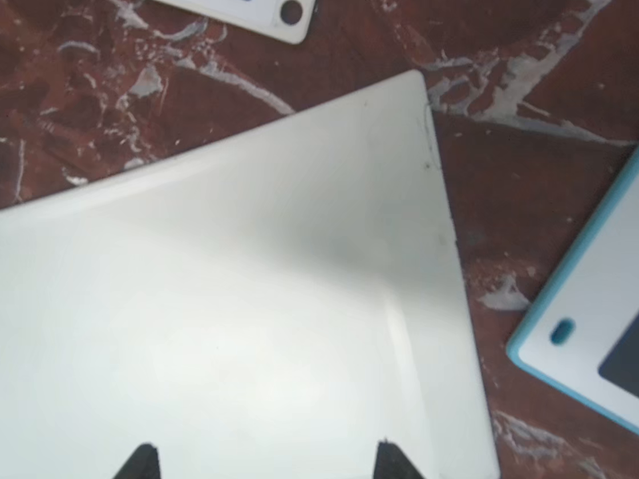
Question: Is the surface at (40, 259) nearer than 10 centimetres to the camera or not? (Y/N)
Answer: N

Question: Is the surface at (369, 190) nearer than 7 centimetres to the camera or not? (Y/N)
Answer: N

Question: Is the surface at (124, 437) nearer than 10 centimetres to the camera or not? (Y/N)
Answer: N

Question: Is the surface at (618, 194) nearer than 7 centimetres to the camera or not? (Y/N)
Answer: N

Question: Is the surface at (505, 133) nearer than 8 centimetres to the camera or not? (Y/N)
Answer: N

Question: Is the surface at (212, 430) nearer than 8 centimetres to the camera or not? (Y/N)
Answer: N

